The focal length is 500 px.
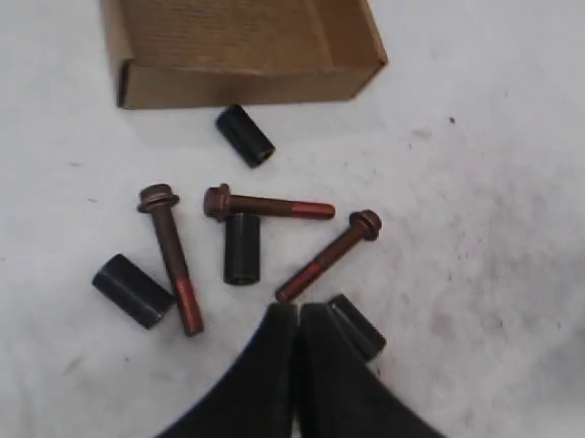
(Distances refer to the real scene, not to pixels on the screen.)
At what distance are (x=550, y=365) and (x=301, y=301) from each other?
0.510 ft

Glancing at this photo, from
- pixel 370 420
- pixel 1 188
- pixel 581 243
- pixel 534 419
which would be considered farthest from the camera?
pixel 581 243

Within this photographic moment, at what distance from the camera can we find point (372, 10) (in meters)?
0.351

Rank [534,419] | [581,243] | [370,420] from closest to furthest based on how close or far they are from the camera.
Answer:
[370,420] → [534,419] → [581,243]

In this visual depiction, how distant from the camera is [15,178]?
0.225m

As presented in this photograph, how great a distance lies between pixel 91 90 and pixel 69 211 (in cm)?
6.7

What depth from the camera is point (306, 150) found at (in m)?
0.287

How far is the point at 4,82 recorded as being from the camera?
0.239 meters

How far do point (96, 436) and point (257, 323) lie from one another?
8.1 cm

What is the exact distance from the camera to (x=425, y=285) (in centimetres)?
28.3

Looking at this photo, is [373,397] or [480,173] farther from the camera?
[480,173]

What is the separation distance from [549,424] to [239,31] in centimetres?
28.5

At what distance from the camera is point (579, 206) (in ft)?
1.156

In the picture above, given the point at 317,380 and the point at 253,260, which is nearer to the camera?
the point at 317,380

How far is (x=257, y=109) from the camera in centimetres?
28.5

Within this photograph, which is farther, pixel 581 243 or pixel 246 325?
pixel 581 243

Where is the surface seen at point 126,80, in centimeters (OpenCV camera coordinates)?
(-7.6, -6.4, 22.8)

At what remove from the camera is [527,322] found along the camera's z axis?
299 mm

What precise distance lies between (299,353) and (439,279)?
0.203 m

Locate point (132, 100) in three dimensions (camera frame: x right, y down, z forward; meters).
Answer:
(-0.078, -0.058, 0.242)

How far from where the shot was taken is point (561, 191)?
0.351 m

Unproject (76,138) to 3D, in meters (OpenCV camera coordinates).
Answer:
(-0.104, -0.039, 0.242)

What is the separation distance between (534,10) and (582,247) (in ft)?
0.709
